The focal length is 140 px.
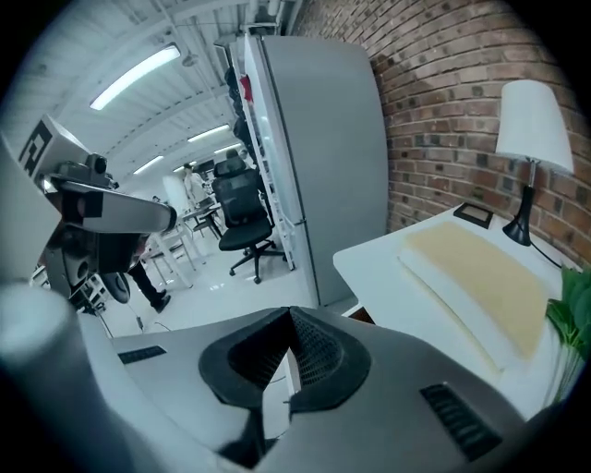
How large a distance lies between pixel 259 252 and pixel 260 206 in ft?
1.69

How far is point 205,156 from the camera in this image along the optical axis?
3.64m

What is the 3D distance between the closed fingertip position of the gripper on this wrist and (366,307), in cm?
12.5

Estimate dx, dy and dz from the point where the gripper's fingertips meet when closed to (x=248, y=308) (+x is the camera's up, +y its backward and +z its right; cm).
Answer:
(-53.8, -95.7, -36.7)

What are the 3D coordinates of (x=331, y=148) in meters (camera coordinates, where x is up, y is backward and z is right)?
(0.359, -0.498, 0.154)

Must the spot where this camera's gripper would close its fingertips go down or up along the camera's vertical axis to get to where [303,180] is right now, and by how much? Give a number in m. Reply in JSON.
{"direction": "up", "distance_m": 0.277}

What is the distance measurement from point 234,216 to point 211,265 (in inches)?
32.91

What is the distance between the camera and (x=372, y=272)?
0.21 metres

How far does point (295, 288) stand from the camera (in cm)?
114.9

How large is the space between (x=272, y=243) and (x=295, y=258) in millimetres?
671

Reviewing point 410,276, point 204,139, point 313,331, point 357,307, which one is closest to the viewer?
point 313,331

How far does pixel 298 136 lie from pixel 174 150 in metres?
5.27

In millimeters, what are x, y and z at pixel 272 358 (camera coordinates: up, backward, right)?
(-86, -80, -15)

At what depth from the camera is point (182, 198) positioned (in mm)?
3846

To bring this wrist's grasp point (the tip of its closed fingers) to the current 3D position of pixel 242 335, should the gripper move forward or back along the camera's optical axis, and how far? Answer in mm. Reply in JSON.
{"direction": "back", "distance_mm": 45}

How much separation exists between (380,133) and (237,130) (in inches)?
36.03

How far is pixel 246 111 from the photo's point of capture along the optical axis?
747 millimetres

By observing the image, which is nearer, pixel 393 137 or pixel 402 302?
pixel 402 302

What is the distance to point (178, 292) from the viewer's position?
137.4 centimetres

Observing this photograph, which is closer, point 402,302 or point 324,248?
point 402,302

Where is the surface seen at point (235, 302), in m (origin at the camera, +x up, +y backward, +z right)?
(-0.586, -1.136, -0.519)

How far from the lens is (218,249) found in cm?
212.2

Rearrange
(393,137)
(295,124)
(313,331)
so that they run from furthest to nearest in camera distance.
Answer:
1. (393,137)
2. (295,124)
3. (313,331)

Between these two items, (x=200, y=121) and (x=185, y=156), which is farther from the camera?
(x=185, y=156)

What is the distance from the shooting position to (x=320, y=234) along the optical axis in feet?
2.15

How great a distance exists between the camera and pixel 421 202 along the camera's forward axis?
1.726 ft

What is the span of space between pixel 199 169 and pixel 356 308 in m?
4.98
